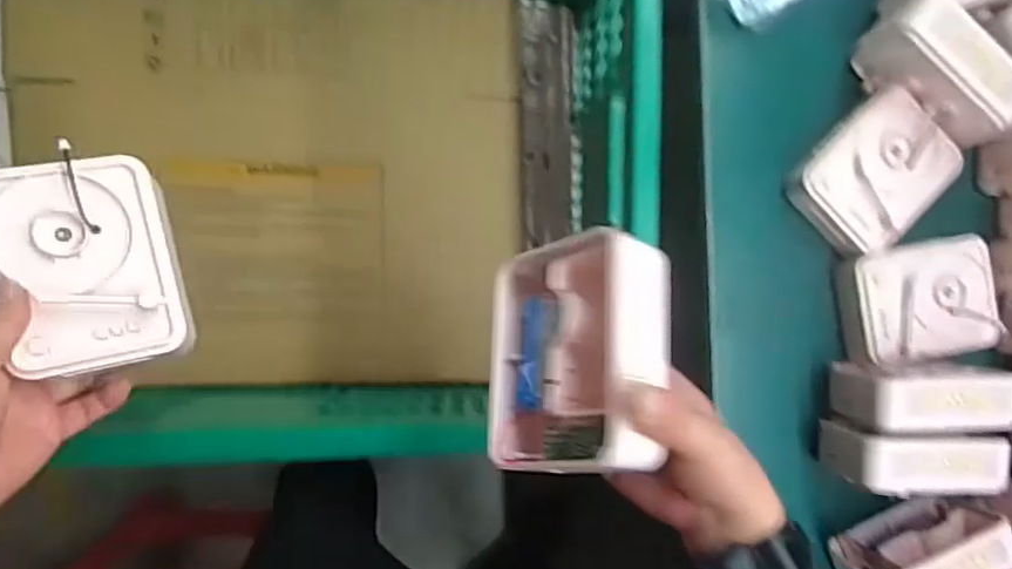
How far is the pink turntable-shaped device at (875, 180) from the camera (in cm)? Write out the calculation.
Edge pixels: (817, 231), (932, 116)
True span ≈ 14.3 cm
Span in pixels = √((932 − 817)² + (231 − 116)²) = 163 px
Focal length ≈ 700 px
Depth = focal length × true span / span in pixels = 700 × 14.3 / 163 = 61.4 cm
